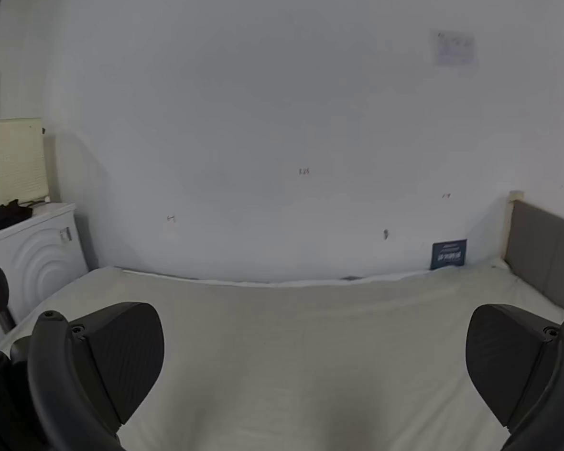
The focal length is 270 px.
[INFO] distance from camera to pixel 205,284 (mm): 1157
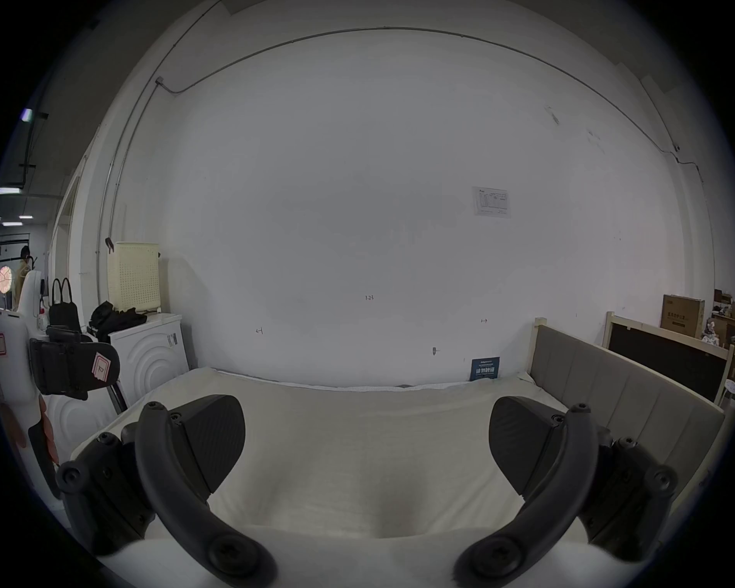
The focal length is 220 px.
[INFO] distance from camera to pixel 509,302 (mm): 1034
